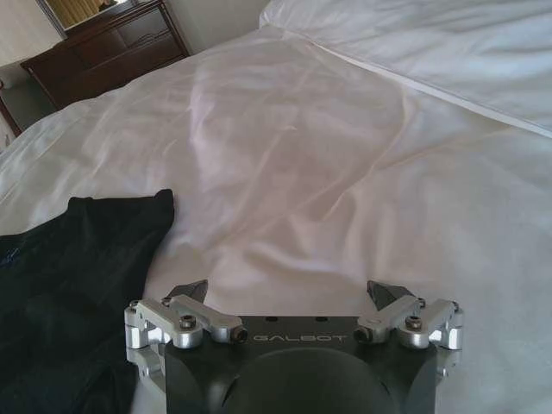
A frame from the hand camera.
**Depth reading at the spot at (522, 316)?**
Roughly 0.165 metres.

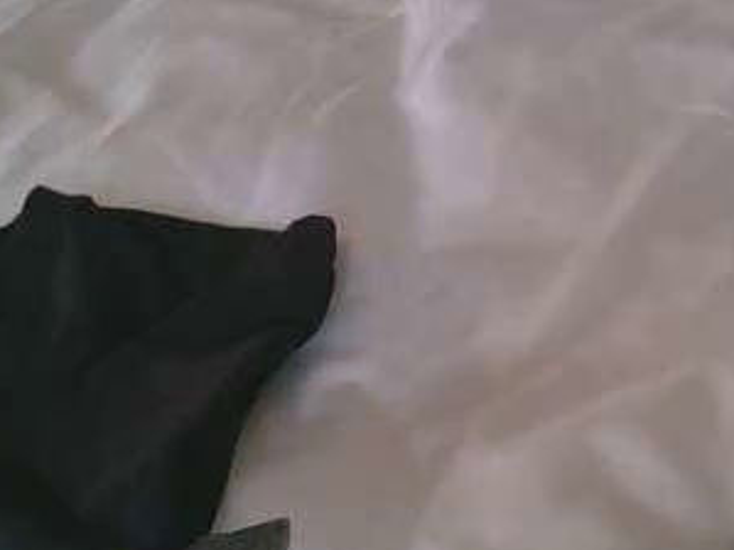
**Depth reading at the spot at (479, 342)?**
Roughly 0.325 metres.

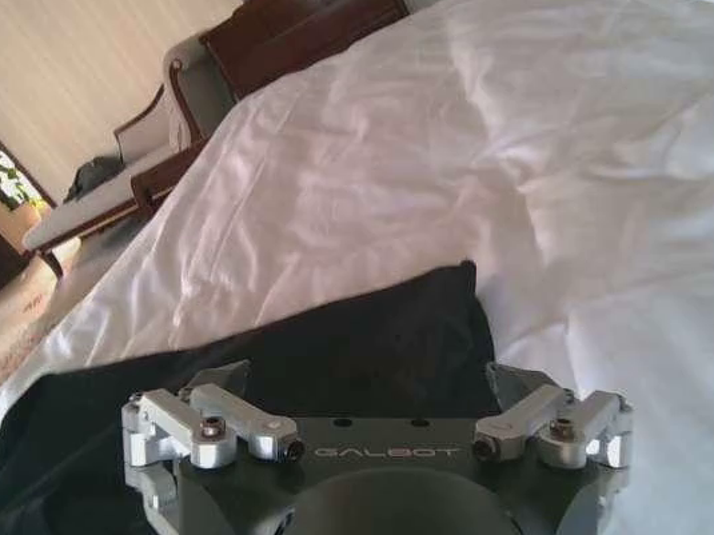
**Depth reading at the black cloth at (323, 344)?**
Roughly 0.430 metres.

